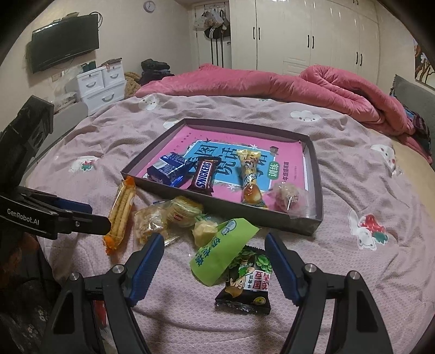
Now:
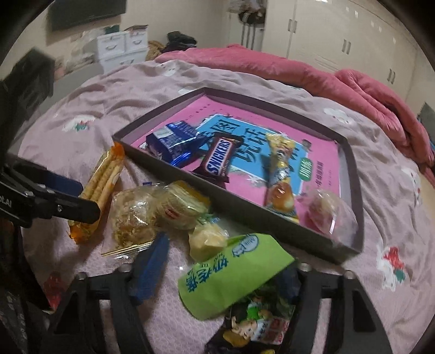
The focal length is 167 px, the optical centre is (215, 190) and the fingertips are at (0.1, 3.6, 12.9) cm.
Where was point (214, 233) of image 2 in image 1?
[208, 225]
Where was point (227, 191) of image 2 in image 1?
[212, 197]
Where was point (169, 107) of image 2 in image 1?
[159, 141]
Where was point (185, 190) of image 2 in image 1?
[184, 201]
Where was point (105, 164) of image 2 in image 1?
[123, 192]
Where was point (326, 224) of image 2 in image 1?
[286, 206]
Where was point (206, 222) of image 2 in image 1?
[202, 219]
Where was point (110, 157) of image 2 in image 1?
[125, 187]
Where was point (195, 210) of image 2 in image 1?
[193, 212]
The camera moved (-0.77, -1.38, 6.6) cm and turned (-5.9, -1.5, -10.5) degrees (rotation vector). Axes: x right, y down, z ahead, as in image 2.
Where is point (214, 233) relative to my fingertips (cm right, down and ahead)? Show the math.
Match in image 1: (208, 225)
Lens distortion: small
Without the rotation = (208, 225) rotated by (5.9, 1.5, 10.5) degrees = (208, 206)
Disparity in y = 206 - 233 = -27 px
Pixels from centre = 206 - 190 = 16 px
Depth = (focal length * move down - pixels from centre * move ahead) / disparity = (167 * (-1.38) - 16 * 6.6) / (-27) = (-230.46 - 105.6) / (-27) = -336.06 / (-27) = 12.4 cm
Right of the camera = (x - centre x) * depth / focal length = (214 - 215) * 12.4 / 167 = -0.1 cm
Down from the camera = (y - centre y) * depth / focal length = (233 - 190) * 12.4 / 167 = 3.2 cm
Offset = (right, down, depth) - fingertips = (-0.1, 3.2, 12.4) - (0.1, 3.6, 12.9) = (-0.2, -0.4, -0.5) cm
Between the fingers? yes
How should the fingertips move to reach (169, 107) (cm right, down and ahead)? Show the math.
Match in image 1: (159, 141)
Lens distortion: too large to triangulate
Depth by eye ~ 24.8 cm
Right of the camera ~ -7.7 cm
Down from the camera ~ -14.0 cm
Offset = (right, down, depth) - fingertips = (-7.7, -14.0, 24.8) - (0.1, 3.6, 12.9) = (-7.8, -17.6, 11.9) cm
Between the fingers? no
